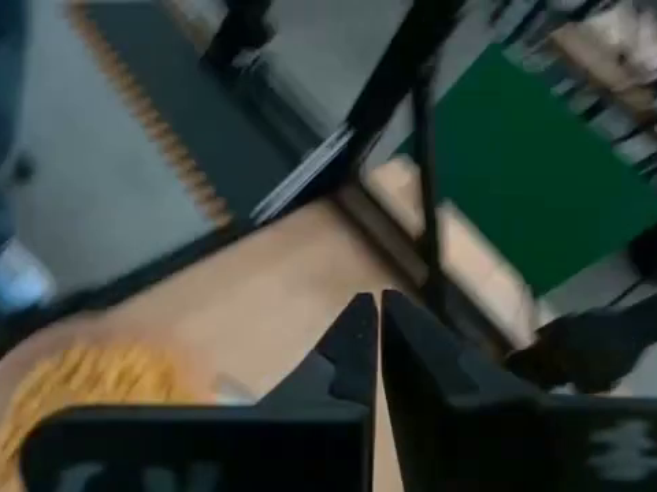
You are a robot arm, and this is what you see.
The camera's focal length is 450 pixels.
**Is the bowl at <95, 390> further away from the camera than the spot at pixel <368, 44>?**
no

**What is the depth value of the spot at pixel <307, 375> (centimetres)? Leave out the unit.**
6.6

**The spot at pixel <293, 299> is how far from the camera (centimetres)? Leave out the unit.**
53.3

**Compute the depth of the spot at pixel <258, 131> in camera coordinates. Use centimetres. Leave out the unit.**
67.5

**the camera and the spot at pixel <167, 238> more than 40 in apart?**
no

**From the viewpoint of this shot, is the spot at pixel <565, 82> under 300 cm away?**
yes

